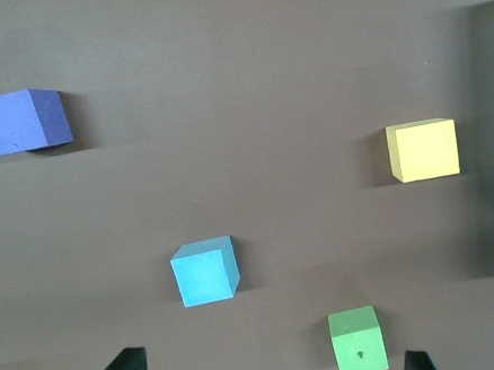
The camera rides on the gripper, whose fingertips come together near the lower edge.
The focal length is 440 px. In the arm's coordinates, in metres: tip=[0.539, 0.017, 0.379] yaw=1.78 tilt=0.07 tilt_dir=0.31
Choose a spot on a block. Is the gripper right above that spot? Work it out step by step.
Block: at (20, 121)
Spot straight below the gripper: (294, 191)
Offset right in the picture ≈ -0.289 m
Offset up in the picture ≈ 0.093 m
Picture right, in the arm's axes = (cos(yaw), sin(yaw)) = (cos(1.78), sin(1.78)) = (-0.208, 0.978)
Picture up, in the arm's axes = (-sin(yaw), cos(yaw)) = (-0.978, -0.208)
Move = offset right · picture right + offset up · picture up = -0.289 · (-0.208, 0.978) + 0.093 · (-0.978, -0.208) = (-0.031, -0.302) m
Goal = tip + move = (0.539, 0.017) + (-0.031, -0.302) = (0.508, -0.285) m
Length of the move = √((-0.031)² + (-0.302)²) = 0.304 m
Lined up (within 0.02 m)? 0.304 ≥ 0.02, so no
